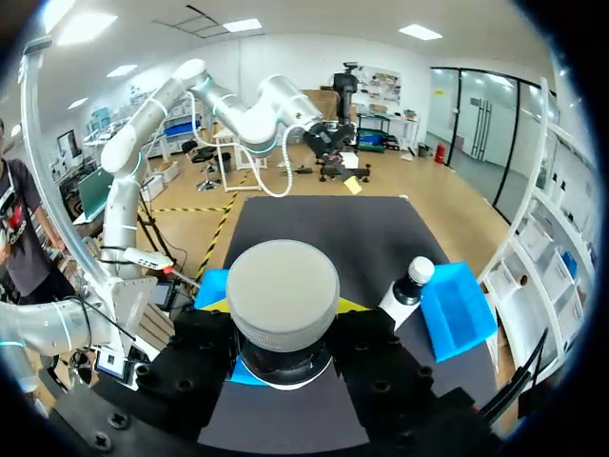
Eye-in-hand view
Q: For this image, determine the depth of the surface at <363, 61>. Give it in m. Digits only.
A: 2.96
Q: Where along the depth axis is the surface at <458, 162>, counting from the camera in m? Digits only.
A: 2.91
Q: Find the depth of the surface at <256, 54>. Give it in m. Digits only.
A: 2.91
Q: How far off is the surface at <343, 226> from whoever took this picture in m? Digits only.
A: 0.64
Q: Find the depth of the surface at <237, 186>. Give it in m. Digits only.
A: 2.44
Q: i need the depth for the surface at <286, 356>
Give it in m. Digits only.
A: 0.08
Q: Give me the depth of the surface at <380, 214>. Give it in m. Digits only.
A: 0.69
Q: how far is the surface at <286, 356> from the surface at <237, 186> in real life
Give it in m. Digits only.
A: 2.51
